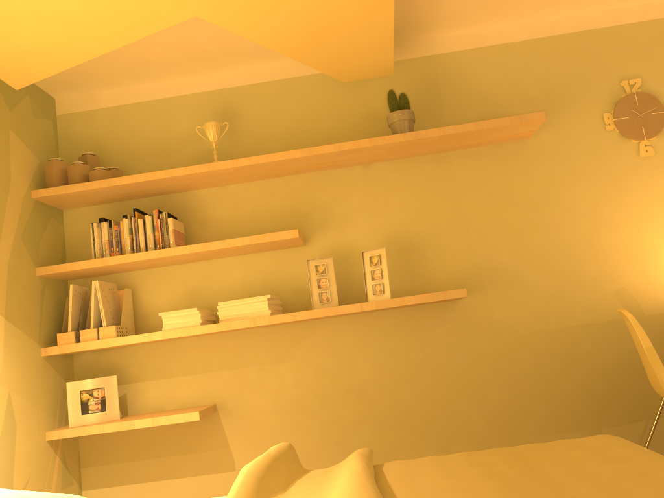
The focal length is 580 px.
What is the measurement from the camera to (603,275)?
9.76 ft

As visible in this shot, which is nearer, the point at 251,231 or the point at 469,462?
the point at 469,462

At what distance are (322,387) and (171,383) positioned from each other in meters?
0.80

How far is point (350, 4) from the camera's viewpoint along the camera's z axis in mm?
2347

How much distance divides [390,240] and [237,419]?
1.24m

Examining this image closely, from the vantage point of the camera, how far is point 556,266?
9.84ft

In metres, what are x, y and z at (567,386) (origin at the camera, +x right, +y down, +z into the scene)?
(1.19, 0.69, 2.91)

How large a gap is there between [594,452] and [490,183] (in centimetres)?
176

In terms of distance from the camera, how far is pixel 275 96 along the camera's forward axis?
10.6 feet

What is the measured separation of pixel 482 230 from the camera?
3.05 meters

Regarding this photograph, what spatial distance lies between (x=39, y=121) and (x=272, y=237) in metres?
1.47

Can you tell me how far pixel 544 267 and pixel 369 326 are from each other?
0.96m

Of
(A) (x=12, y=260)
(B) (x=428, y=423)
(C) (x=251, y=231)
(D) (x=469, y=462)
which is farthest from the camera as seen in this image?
(C) (x=251, y=231)

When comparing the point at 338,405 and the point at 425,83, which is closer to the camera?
the point at 338,405

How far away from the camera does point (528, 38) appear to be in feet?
10.4

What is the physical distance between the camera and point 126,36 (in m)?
2.35

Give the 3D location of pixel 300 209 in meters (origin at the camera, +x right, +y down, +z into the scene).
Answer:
(-0.17, -0.21, 3.13)

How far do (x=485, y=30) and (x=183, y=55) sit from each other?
1659 mm

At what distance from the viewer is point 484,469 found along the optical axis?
5.14 ft

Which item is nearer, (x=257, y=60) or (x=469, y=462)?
(x=469, y=462)

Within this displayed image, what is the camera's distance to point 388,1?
7.74ft

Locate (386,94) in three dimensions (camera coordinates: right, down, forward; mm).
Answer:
(304, -855, 3193)

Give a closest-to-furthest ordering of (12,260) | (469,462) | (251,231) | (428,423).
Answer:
(469,462)
(12,260)
(428,423)
(251,231)
